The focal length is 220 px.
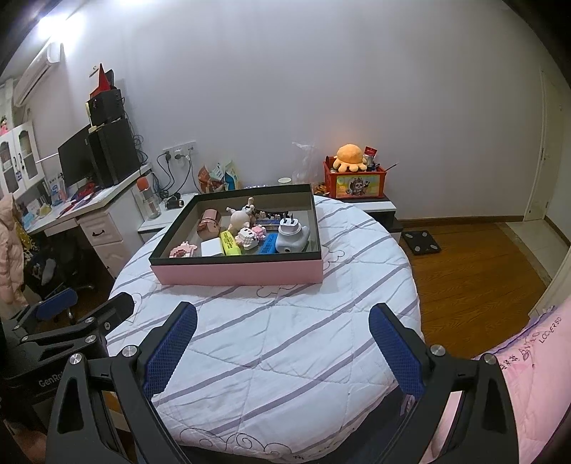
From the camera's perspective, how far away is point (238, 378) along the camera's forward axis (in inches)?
8.54

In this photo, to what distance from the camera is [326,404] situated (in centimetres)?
18.3

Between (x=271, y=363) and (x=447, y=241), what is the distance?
1777mm

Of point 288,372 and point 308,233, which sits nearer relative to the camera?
point 288,372

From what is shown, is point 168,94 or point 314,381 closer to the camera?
point 314,381

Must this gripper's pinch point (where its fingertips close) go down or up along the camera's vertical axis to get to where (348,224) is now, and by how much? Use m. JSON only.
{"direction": "up", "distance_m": 0.076}

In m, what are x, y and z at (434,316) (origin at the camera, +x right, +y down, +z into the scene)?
(0.837, 0.390, 0.942)

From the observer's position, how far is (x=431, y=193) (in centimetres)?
137.0

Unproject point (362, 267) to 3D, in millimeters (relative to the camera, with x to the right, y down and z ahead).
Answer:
(129, 37, 334)

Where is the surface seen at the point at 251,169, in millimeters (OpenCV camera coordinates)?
(-189, -468, 1312)

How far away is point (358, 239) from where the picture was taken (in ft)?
1.28

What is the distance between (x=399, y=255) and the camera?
34.8 centimetres

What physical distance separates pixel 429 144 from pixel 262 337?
1579 mm

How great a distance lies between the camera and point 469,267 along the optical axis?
115.1cm

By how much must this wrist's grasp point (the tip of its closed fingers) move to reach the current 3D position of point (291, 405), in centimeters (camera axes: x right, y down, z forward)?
(0.9, 13.2, 5.7)

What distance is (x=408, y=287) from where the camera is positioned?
29.1 cm

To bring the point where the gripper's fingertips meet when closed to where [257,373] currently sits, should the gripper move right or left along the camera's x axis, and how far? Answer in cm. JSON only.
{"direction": "left", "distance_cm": 2.9}

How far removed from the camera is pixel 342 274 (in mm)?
331

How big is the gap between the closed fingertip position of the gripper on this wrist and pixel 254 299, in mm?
195

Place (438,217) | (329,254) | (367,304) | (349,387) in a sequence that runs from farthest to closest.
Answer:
(438,217) > (329,254) > (367,304) > (349,387)

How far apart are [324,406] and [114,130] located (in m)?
1.49

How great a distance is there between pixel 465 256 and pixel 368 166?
1047mm

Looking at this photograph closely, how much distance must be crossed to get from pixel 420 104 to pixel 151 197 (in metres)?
1.77

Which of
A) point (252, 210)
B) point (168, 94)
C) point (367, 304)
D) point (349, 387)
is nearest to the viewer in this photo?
point (349, 387)

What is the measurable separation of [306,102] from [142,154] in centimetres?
112.1

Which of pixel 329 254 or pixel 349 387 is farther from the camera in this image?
pixel 329 254

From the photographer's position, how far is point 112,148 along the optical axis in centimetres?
89.7
